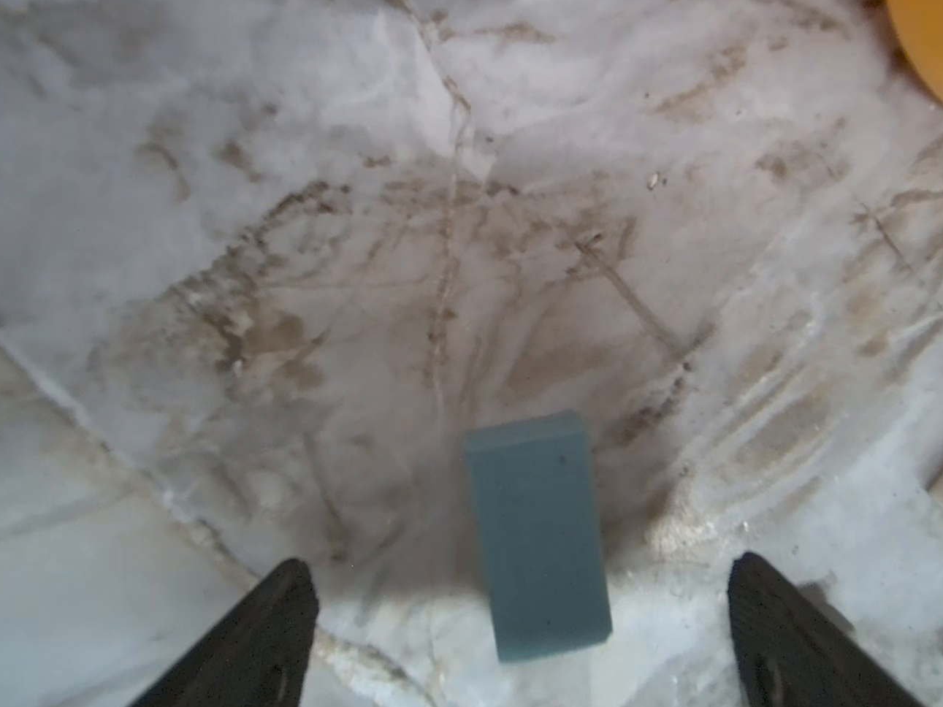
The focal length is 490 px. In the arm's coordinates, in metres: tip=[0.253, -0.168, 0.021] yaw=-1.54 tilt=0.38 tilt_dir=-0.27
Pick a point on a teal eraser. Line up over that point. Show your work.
Teal eraser: pixel (532, 608)
Where the gripper would land: (521, 577)
Offset right in the image ≈ 0.002 m
Offset up in the image ≈ -0.006 m
Image right, in the arm's axes = (cos(yaw), sin(yaw)) = (cos(-1.54), sin(-1.54)) = (0.031, -1.000)
Image up, in the arm's axes = (-sin(yaw), cos(yaw)) = (1.000, 0.031)
Move = offset right × image right + offset up × image up = 0.002 × (0.031, -1.000) + (-0.006) × (1.000, 0.031) = (-0.006, -0.002) m
Goal = tip + move = (0.253, -0.168) + (-0.006, -0.002) = (0.247, -0.170) m
Length of the move = √((-0.006)² + (-0.002)²) = 0.006 m
Lined up before moving (within 0.02 m)? 0.006 < 0.02, so yes
